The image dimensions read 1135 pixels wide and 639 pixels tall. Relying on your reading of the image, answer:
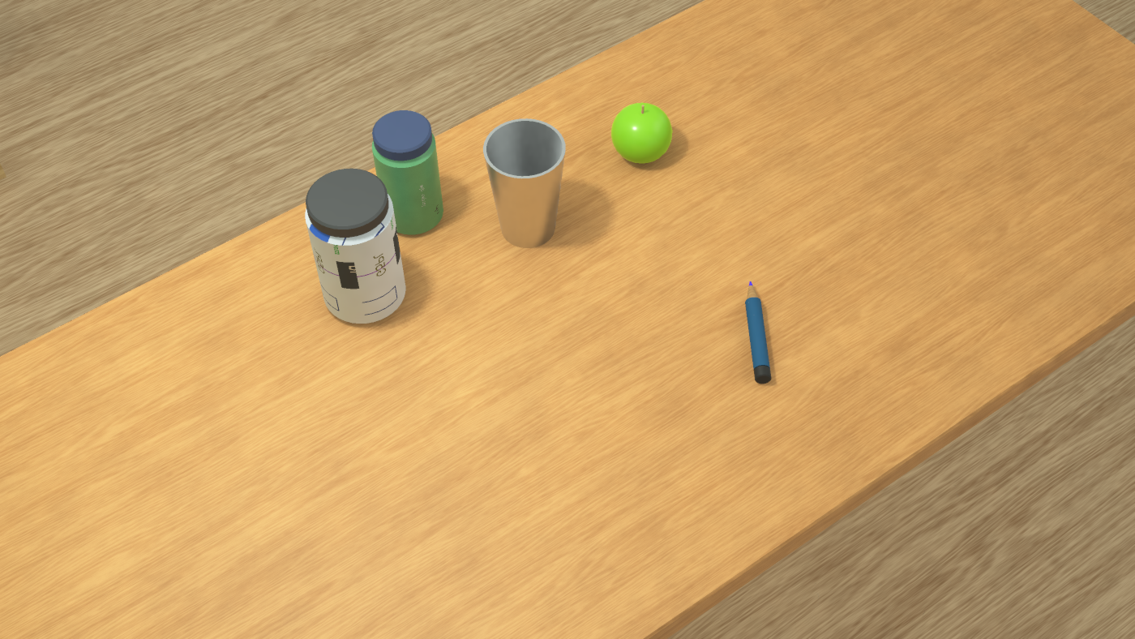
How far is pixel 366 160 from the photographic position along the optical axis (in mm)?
2441

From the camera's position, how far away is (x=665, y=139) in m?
1.482

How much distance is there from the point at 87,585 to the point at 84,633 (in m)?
0.044

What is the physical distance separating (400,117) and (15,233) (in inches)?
47.75

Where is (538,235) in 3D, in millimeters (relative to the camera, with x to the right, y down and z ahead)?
(-28, -83, 1433)

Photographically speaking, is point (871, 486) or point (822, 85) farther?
point (822, 85)

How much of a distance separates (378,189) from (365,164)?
1.151 meters

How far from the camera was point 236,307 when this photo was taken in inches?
55.38

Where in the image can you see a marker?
(757, 336)

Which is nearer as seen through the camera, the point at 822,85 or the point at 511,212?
the point at 511,212

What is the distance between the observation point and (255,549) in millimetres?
1249

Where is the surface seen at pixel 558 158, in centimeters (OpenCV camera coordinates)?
(-0.9, -15.5, 140.0)

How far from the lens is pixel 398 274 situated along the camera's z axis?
137.0 cm

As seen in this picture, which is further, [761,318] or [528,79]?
[528,79]

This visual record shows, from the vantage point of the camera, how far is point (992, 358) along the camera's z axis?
1362 millimetres

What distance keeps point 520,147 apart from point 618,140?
119mm

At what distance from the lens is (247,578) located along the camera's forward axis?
1.232 m

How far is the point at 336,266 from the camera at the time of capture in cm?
132.1
